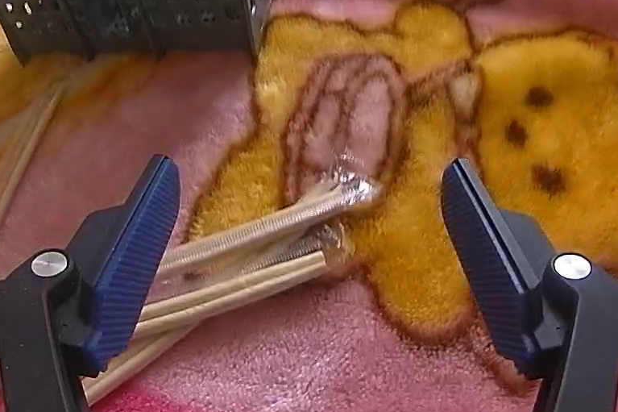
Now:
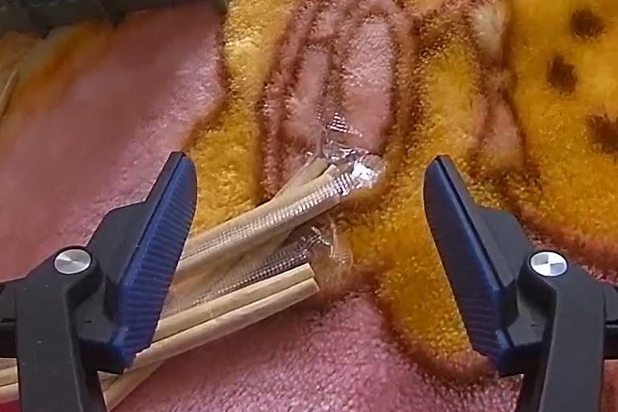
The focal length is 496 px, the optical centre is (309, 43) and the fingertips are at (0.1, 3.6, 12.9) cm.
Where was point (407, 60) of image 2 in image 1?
[400, 113]
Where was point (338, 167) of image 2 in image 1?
[346, 185]
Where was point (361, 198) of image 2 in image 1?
[361, 209]
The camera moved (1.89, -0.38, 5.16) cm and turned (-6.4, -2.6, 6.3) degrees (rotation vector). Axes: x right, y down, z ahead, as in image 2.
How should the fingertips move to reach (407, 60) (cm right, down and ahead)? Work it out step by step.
Same point in image 1: (400, 113)
Lens distortion: small
Corrected for the turn = (400, 113) rotated by (6.4, 2.6, -6.3) degrees = (427, 46)
Shift in x = 427 − 407 = 20 px
Pixels from centre = 427 − 309 = 118 px
Depth = (focal length × move right − pixels from centre × move ahead) ÷ shift = (496 × 1.89 − 118 × 5.16) ÷ 20 = (937.44 − 608.88) ÷ 20 = 328.56 ÷ 20 = 16.4 cm
Right of the camera = (x − centre x) × depth ÷ focal length = (407 − 309) × 16.4 ÷ 496 = 3.2 cm
Down from the camera = (y − centre y) × depth ÷ focal length = (60 − 43) × 16.4 ÷ 496 = 0.6 cm
From the fingertips = (right, down, depth) − fingertips = (3.2, 0.6, 16.4) − (0.1, 3.6, 12.9) = (3.1, -3.0, 3.5) cm
Between the fingers? no
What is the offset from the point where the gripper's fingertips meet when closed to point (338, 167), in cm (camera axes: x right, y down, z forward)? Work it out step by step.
Same point in image 1: (346, 185)
Lens distortion: too large to triangulate
Estimated depth ≈ 14.5 cm
Right of the camera = (x − centre x) × depth ÷ focal length = (338 − 309) × 14.5 ÷ 496 = 0.8 cm
Down from the camera = (y − centre y) × depth ÷ focal length = (167 − 43) × 14.5 ÷ 496 = 3.6 cm
From the fingertips = (right, down, depth) − fingertips = (0.8, 3.6, 14.5) − (0.1, 3.6, 12.9) = (0.7, 0.0, 1.6) cm
Between the fingers? no
